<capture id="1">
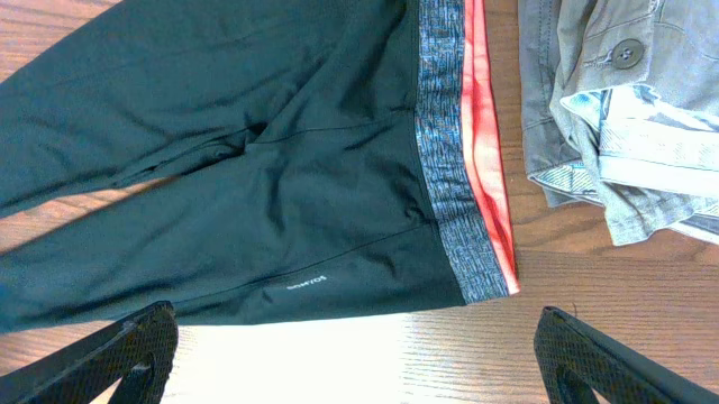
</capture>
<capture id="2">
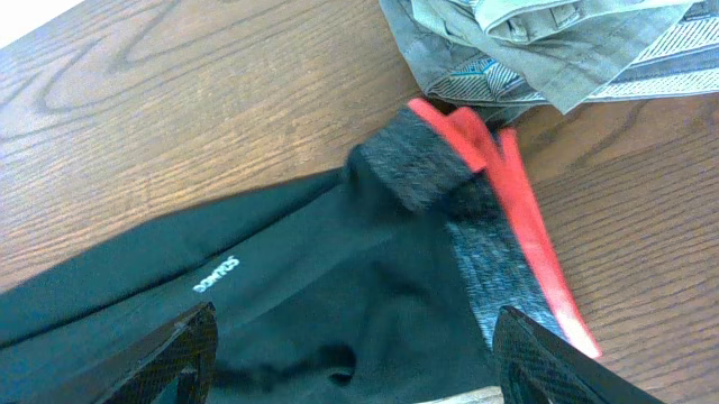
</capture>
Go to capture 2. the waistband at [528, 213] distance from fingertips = 14.5 cm
